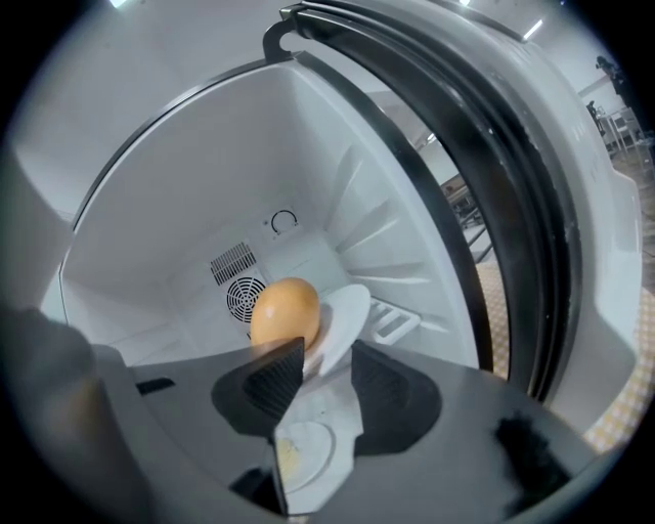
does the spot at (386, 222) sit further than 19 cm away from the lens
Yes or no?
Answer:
No
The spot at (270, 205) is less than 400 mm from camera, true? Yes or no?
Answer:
Yes
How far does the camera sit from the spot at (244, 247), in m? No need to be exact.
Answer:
0.25 m
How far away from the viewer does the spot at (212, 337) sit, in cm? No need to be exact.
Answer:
23 cm
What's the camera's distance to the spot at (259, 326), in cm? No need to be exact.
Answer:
12 cm
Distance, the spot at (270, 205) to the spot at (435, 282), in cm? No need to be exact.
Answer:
27 cm
